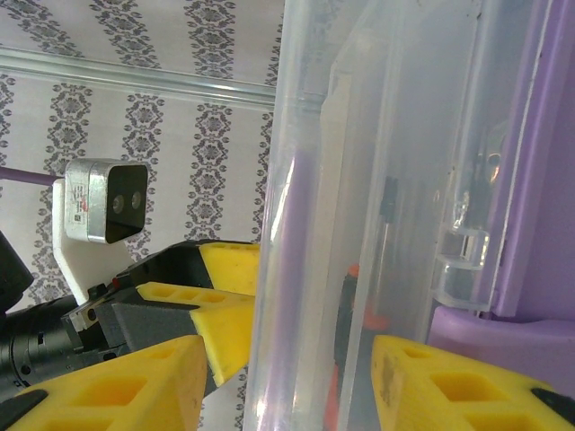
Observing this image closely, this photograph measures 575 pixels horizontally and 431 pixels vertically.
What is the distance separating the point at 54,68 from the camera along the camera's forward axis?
2.131 feet

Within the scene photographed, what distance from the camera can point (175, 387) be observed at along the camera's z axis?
2.75 inches

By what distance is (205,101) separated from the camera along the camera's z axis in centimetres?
70.9

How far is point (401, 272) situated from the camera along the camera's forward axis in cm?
9.3

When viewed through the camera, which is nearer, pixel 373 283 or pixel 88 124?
pixel 373 283

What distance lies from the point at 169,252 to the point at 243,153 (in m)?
0.514

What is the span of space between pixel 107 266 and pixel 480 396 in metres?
0.186

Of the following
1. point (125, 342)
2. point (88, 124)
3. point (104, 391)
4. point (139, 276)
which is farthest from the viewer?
point (88, 124)

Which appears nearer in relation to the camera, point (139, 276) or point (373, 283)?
point (373, 283)

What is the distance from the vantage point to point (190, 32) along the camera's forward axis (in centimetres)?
53.7

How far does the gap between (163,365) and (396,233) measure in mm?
63

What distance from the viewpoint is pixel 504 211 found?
84mm

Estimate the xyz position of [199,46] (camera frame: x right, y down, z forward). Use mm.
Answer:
(-143, -282, 572)

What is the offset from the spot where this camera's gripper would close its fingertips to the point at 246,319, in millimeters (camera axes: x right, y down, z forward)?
(-18, 7, 55)

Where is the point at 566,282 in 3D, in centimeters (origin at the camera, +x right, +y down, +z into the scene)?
(7.1, 1.6, 8.9)

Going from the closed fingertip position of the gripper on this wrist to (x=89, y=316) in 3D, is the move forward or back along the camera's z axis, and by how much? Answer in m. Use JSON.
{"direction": "forward", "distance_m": 0.072}

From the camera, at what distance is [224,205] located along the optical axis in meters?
0.713

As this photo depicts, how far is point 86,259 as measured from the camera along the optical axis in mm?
184

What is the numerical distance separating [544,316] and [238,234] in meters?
0.649

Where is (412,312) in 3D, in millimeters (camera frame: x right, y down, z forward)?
(33, 25, 93)

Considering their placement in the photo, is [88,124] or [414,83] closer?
[414,83]

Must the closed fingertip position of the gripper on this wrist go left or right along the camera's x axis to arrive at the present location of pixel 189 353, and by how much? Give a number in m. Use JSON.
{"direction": "left", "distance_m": 0.023}

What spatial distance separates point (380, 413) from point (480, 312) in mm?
35

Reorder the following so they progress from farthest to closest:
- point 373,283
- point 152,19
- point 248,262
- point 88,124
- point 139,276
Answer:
point 88,124 > point 152,19 > point 248,262 > point 139,276 > point 373,283

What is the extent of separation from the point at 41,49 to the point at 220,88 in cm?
31.7

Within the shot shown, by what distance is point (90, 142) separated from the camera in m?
0.671

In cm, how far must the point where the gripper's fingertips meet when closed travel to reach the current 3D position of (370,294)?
2.6
